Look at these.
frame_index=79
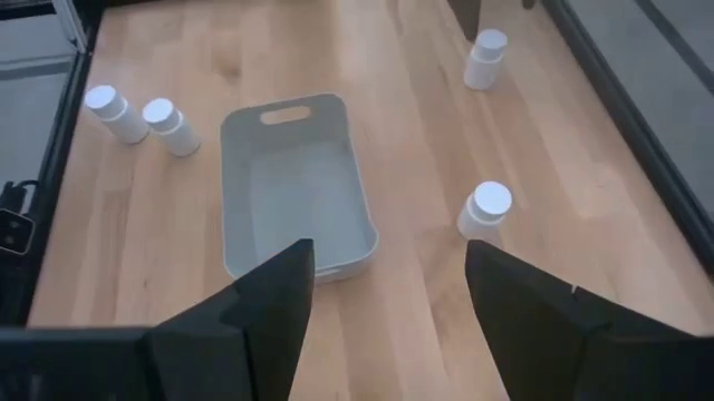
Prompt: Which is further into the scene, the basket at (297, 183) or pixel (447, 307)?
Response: The basket at (297, 183) is the more distant one.

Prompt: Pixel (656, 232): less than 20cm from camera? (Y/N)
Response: N.

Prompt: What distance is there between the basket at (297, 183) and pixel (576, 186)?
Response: approx 33.3cm

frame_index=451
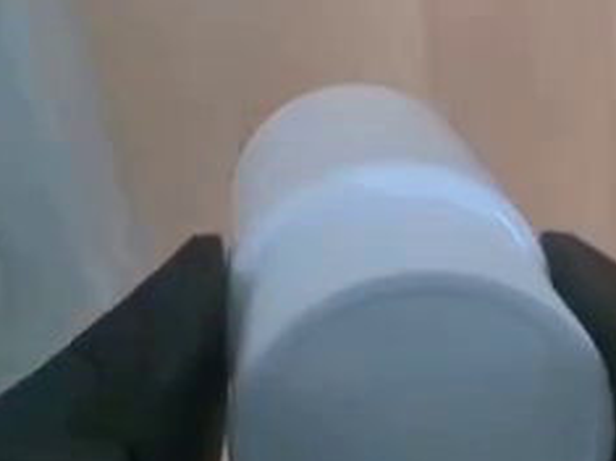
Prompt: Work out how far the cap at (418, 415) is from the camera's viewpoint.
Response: The cap at (418, 415) sits about 7.5cm away.

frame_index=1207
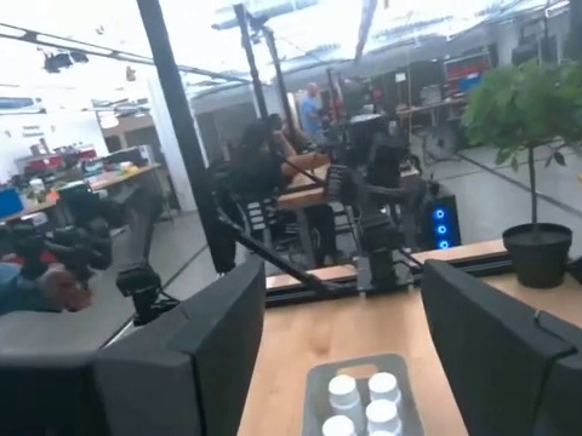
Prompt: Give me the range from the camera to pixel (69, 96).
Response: Estimated at 497.1cm.

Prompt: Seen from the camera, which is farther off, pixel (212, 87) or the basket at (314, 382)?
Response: Pixel (212, 87) is the more distant one.

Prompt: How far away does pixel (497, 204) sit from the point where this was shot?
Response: It's 343.9cm away.

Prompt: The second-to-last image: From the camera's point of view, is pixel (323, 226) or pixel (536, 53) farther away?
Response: That's pixel (536, 53).

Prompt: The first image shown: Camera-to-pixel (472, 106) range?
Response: 48.4cm, roughly.

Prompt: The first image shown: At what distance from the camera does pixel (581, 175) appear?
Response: It's about 43.3cm away.

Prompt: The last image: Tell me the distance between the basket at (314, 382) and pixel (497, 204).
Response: Just about 344.1cm.

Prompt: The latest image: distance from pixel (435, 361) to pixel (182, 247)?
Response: Looks like 402.0cm.

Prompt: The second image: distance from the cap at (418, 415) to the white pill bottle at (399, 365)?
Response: Roughly 0.5cm in a straight line.

